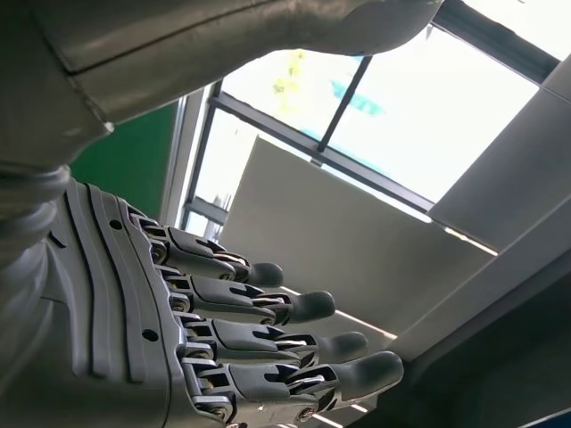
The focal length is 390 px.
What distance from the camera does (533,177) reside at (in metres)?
2.644

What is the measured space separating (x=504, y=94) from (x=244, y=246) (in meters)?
2.481

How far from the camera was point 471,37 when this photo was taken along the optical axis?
2.400 m

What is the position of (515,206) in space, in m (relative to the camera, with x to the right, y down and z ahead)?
(1.764, -0.058, 2.795)

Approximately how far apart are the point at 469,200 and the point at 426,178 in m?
0.371

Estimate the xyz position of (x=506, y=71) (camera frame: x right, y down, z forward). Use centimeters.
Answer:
(147.9, -95.5, 244.9)

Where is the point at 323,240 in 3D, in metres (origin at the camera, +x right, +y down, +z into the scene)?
(0.341, 0.234, 3.385)

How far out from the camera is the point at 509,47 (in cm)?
237.0

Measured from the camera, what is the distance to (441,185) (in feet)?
9.904

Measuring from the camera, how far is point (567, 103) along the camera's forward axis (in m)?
2.324

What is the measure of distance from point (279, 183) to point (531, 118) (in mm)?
1882

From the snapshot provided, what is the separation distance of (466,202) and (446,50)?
114.1cm

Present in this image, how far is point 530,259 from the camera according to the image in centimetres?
292.3

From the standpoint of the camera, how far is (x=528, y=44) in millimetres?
2327

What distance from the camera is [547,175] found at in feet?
8.538

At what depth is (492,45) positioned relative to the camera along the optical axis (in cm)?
239.6

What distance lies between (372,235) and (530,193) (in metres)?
1.251

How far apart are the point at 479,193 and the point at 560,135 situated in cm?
66.2
